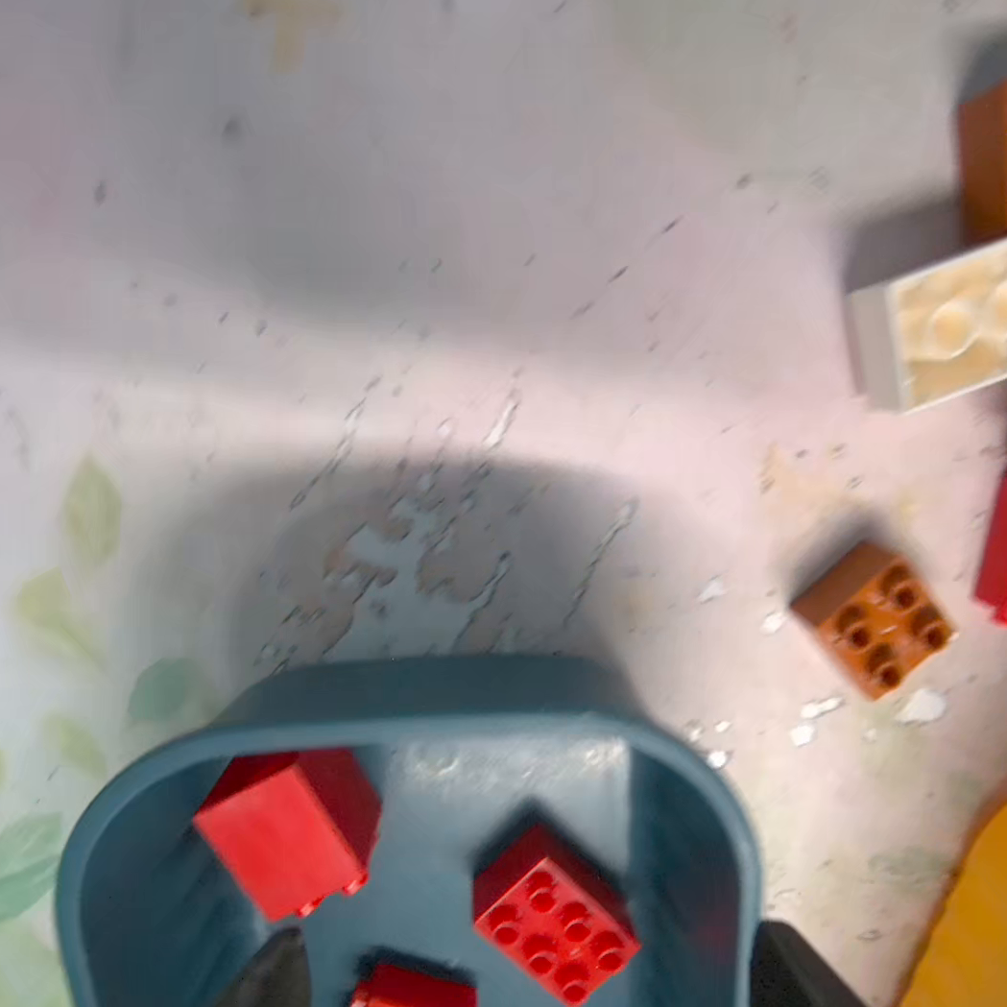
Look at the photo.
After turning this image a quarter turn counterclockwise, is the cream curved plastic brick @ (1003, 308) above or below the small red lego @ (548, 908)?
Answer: Above
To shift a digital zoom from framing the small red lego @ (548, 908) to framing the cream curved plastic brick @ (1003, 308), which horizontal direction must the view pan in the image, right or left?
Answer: Right
